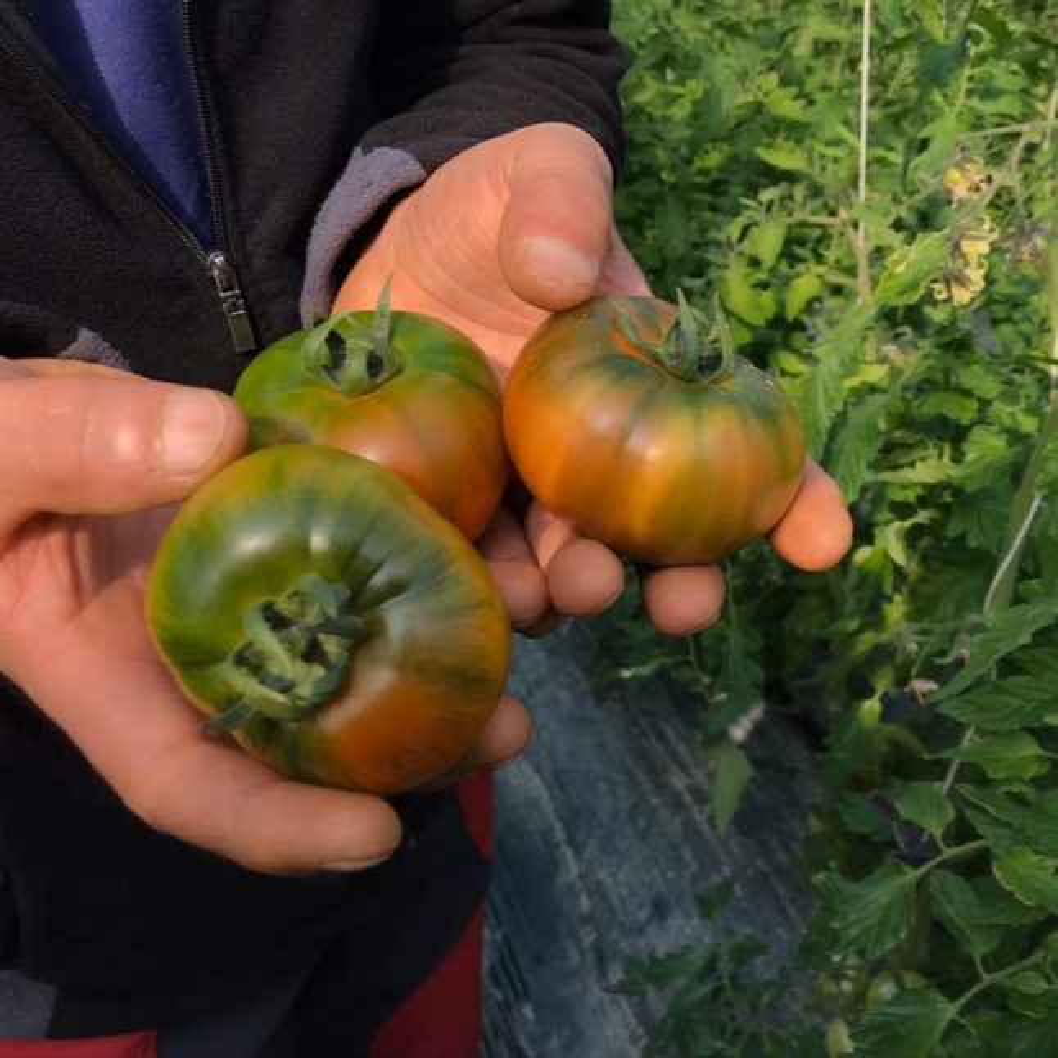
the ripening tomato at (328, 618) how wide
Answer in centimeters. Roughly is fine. The real width of the ripening tomato at (328, 618) is roughly 8 cm.
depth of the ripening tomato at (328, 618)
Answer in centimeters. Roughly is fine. The distance between the lens and the ripening tomato at (328, 618) is 36 cm.
